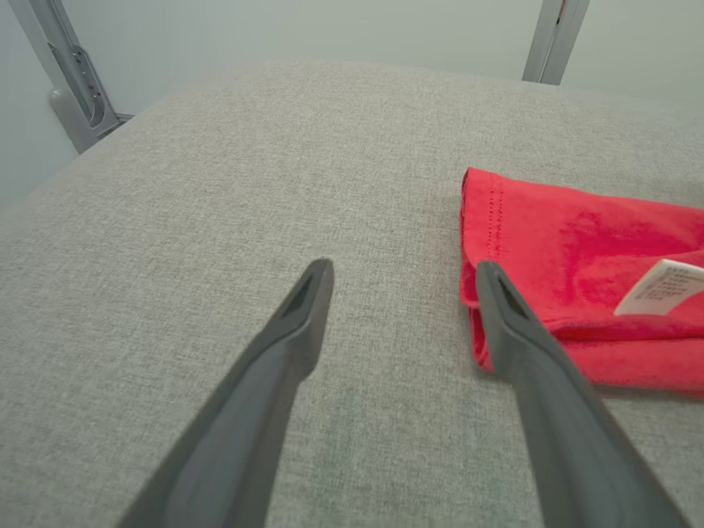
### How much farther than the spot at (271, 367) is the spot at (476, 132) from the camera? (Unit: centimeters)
19.2 centimeters

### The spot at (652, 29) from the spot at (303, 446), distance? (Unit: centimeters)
79.7 centimeters

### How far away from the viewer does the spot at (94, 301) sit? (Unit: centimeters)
18.1 centimeters

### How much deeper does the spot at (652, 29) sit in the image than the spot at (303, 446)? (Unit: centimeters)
38.2 centimeters

